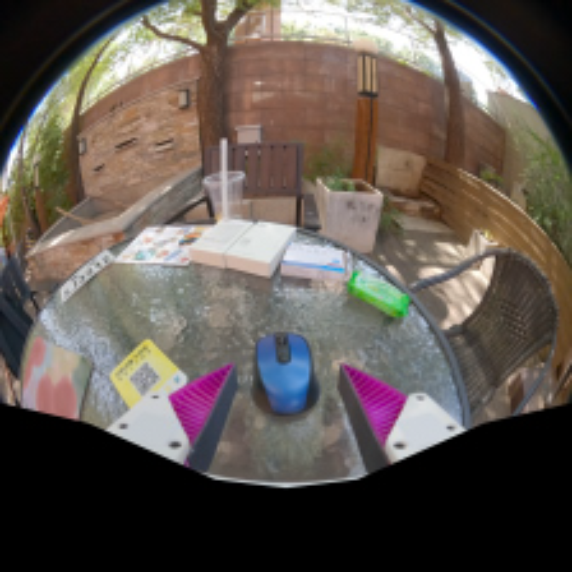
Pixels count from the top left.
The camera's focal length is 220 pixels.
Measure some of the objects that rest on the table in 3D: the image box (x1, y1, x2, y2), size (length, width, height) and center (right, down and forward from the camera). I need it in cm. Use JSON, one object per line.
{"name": "blue computer mouse", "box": [255, 332, 314, 414], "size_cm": [7.7, 5.0, 3.6], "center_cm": [-0.2, 8.4, 19.9]}

